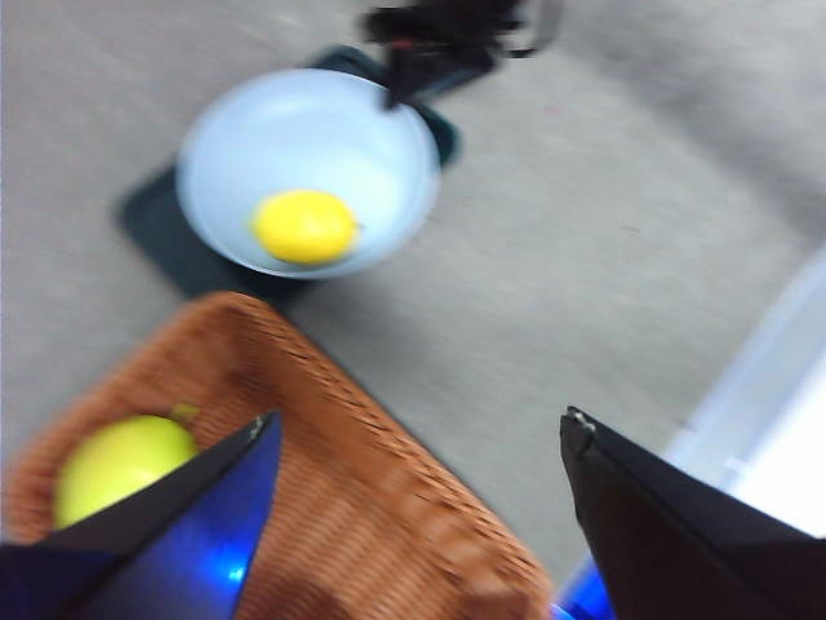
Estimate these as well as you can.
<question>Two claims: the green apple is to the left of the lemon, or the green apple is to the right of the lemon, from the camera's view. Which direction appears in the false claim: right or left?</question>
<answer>right</answer>
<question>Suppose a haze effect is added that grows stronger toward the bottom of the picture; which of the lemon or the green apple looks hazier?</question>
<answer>the green apple</answer>
